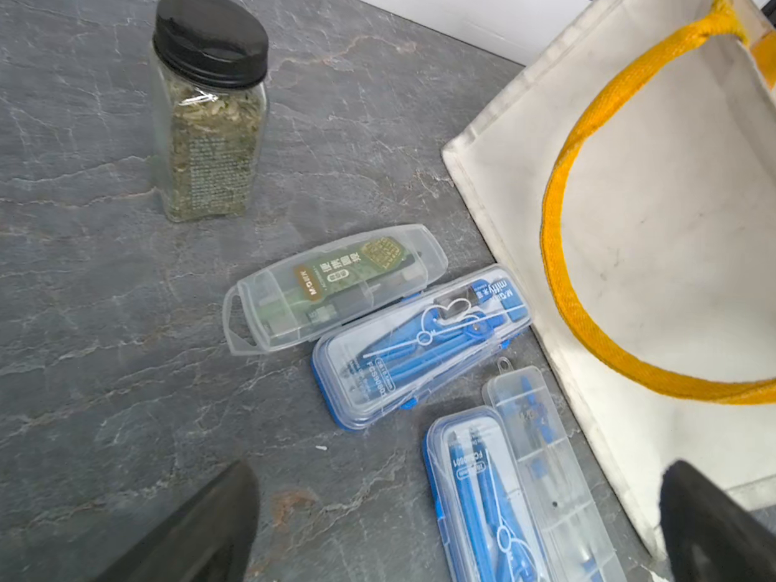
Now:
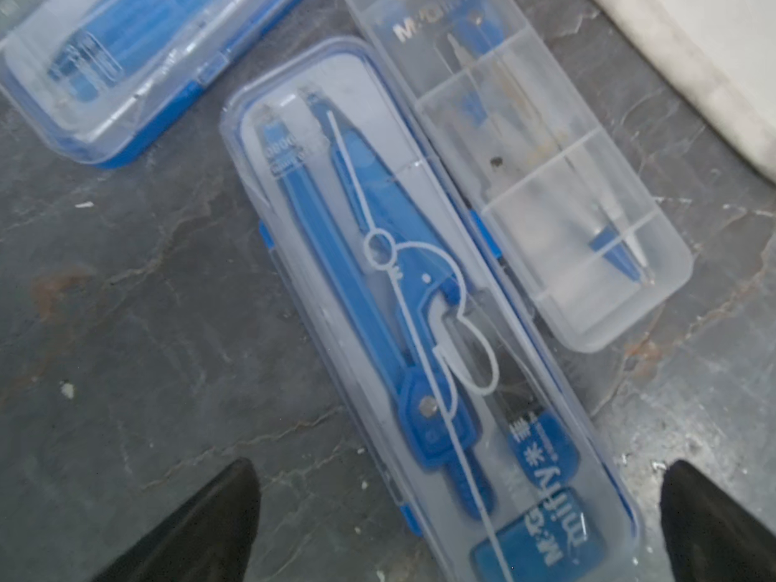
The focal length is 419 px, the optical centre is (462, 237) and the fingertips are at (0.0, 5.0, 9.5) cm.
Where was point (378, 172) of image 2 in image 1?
[502, 492]
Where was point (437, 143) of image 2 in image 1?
[525, 483]
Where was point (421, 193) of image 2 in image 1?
[518, 510]
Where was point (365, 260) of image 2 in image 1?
[496, 543]
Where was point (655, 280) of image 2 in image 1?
out of view
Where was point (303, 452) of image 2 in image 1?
out of view
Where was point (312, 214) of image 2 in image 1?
[473, 506]
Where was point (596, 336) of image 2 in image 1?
out of view
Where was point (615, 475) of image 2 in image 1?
out of view
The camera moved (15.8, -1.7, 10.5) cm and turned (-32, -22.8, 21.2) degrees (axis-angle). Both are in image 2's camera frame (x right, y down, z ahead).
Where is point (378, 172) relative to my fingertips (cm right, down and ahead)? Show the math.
Same point in image 1: (502, 492)
Lens distortion: small
Without the rotation = (502, 492) rotated by (32, 22.8, -21.2) degrees = (718, 188)
Shift in x = 718 − 378 = 340 px
Pixels from centre = 718 − 462 = 256 px
Depth = (focal length × move right − pixels from centre × move ahead) ÷ shift = (419 × 15.8 − 256 × 10.5) ÷ 340 = (6620.2 − 2688) ÷ 340 = 3932.2 ÷ 340 = 11.6 cm
Right of the camera = (x − centre x) × depth ÷ focal length = (378 − 462) × 11.6 ÷ 419 = -2.3 cm
Down from the camera = (y − centre y) × depth ÷ focal length = (172 − 237) × 11.6 ÷ 419 = -1.8 cm
Offset = (right, down, depth) − fingertips = (-2.3, -1.8, 11.6) − (0.0, 5.0, 9.5) = (-2.3, -6.8, 2.1) cm
Would the fingertips close on that exact spot? no
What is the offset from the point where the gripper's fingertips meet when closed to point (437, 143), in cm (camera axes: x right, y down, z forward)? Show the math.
Same point in image 1: (525, 483)
Lens distortion: small
Without the rotation = (525, 483) rotated by (32, 22.8, -21.2) degrees = (744, 173)
Shift in x = 744 − 437 = 307 px
Pixels from centre = 744 − 462 = 282 px
Depth = (focal length × move right − pixels from centre × move ahead) ÷ shift = (419 × 15.8 − 282 × 10.5) ÷ 307 = (6620.2 − 2961) ÷ 307 = 3659.2 ÷ 307 = 11.9 cm
Right of the camera ≈ -0.7 cm
Down from the camera ≈ -2.5 cm
Offset = (right, down, depth) − fingertips = (-0.7, -2.5, 11.9) − (0.0, 5.0, 9.5) = (-0.7, -7.5, 2.4) cm
Would the fingertips close on that exact spot? no
